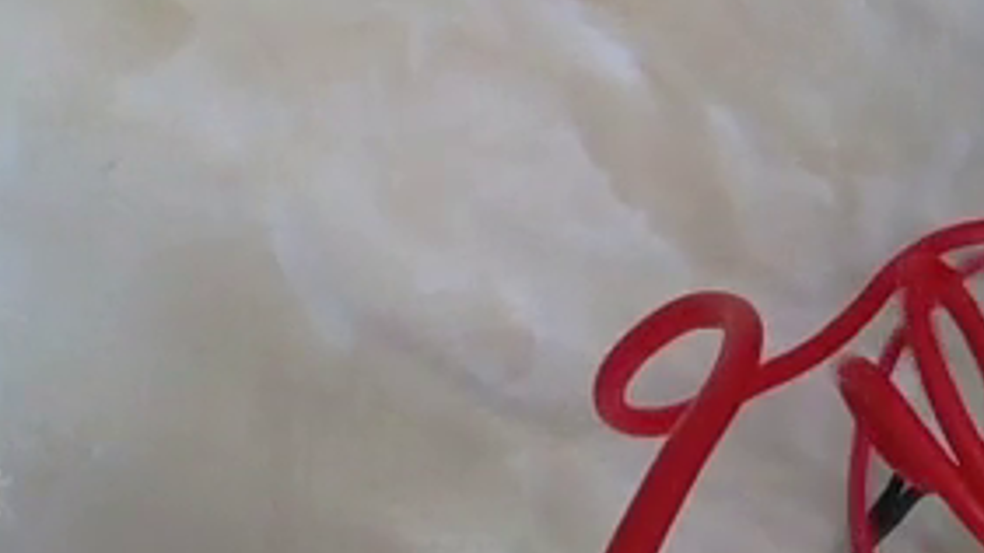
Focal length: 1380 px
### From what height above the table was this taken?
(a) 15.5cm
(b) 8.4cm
a

